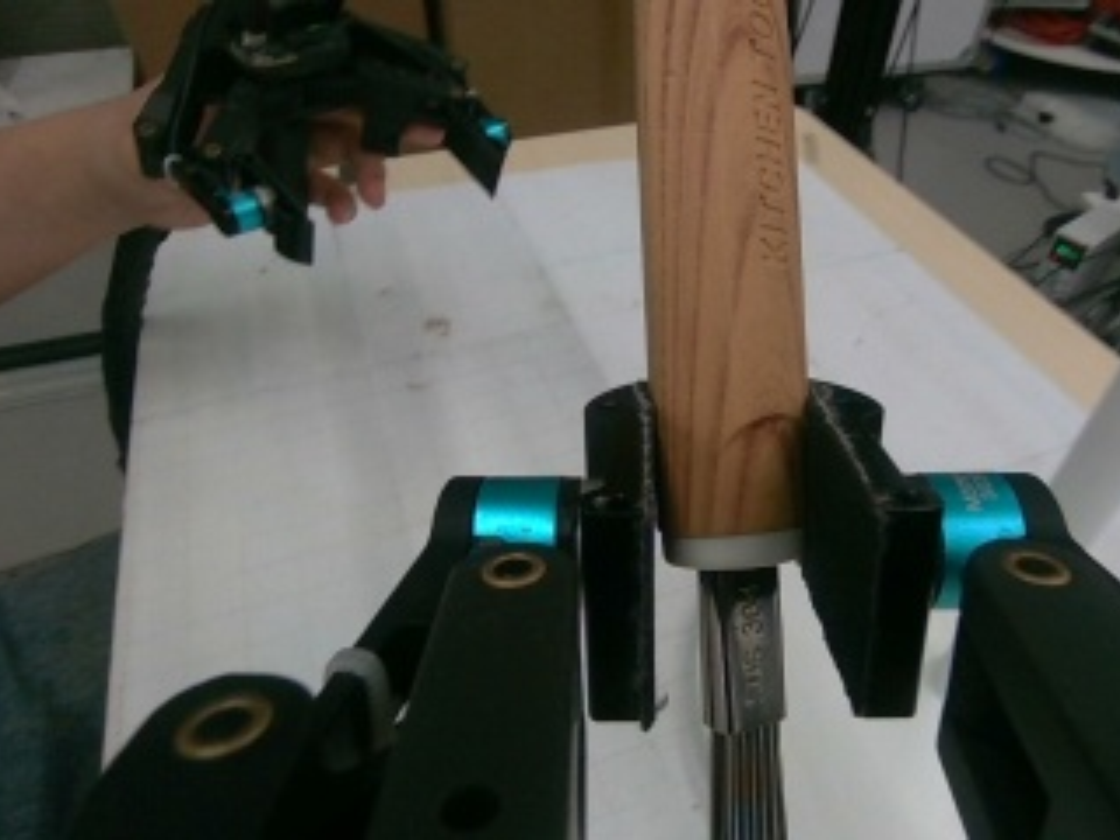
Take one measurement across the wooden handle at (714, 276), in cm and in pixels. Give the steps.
Physical span: about 2.1 cm
Opposite edges: (644, 280), (798, 273)
Span in the image = sqrt((798 - 644)^2 + (280 - 273)^2) = 154 px
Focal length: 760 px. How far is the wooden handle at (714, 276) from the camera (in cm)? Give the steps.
Depth = focal length * physical span / span in the image = 760 * 2.1 / 154 = 10.4 cm
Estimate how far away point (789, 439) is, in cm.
10.1
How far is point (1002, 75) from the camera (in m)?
2.661
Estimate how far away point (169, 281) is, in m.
0.498
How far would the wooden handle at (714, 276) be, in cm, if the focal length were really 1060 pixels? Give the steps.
Depth = focal length * physical span / span in the image = 1060 * 2.1 / 154 = 14.5 cm
